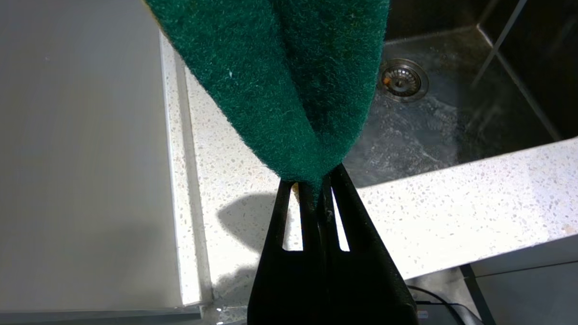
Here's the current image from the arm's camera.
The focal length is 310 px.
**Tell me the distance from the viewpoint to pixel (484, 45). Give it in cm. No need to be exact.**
About 73 centimetres

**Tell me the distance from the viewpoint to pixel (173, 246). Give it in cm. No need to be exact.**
About 27 centimetres

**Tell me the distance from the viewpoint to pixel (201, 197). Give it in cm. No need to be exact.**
About 34 centimetres

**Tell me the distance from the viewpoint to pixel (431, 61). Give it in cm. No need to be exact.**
About 72 centimetres

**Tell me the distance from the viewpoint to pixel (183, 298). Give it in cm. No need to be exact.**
About 25 centimetres

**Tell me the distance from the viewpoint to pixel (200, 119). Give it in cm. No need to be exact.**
About 38 centimetres

